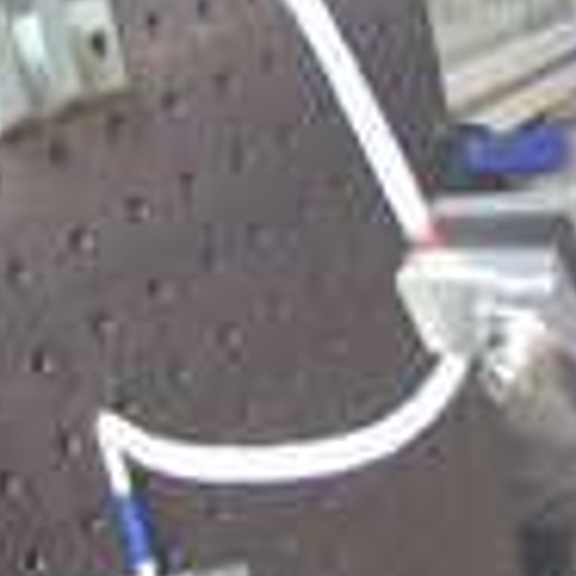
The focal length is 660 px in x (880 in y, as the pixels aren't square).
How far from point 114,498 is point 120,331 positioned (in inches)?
1.88

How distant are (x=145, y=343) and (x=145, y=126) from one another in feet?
0.20

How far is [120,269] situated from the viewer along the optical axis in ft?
0.79

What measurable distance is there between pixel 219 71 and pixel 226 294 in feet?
0.23

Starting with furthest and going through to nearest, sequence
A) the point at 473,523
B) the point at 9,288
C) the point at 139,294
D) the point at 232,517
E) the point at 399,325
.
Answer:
the point at 473,523, the point at 399,325, the point at 232,517, the point at 139,294, the point at 9,288

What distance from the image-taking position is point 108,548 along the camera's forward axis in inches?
9.36

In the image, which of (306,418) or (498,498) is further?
(498,498)

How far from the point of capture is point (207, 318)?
262mm

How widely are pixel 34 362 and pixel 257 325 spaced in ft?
0.31

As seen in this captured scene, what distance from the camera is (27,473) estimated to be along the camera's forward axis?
220mm

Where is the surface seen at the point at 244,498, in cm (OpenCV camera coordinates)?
(-1.8, 6.7, 27.3)

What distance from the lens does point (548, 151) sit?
0.32 m

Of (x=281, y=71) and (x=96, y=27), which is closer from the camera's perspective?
(x=96, y=27)

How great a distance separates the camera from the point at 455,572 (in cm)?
35.5

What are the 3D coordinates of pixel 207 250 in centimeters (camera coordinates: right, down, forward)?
(-3.2, -1.1, 26.3)

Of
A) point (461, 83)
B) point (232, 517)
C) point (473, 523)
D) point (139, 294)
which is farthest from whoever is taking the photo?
point (461, 83)

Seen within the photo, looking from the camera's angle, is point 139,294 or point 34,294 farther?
point 139,294

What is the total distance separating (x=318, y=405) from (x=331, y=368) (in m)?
0.01

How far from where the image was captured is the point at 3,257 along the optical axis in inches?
8.41

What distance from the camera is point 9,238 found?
0.21 m

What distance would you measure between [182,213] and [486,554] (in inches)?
9.57

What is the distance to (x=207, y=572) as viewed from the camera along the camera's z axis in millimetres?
261

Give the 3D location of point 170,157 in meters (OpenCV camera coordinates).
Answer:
(-0.046, -0.038, 0.251)
